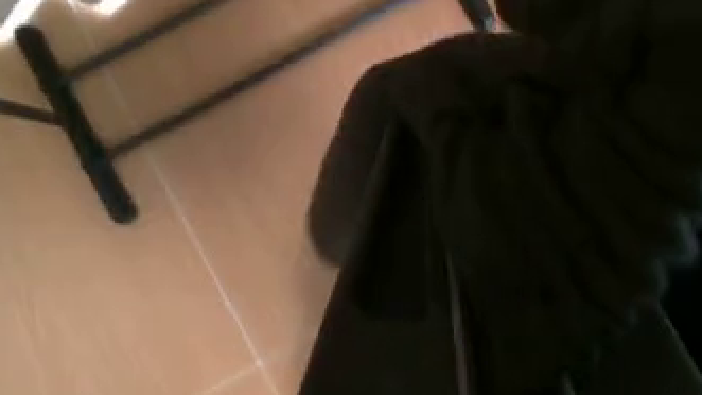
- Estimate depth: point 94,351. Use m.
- Approx. 1.296 m
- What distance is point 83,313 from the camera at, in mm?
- Approx. 1300 mm
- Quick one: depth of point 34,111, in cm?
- Approx. 114.4 cm
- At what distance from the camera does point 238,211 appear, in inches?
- Approx. 50.8 in
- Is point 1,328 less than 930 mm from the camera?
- No
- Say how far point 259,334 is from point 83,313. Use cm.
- Approx. 31.3 cm
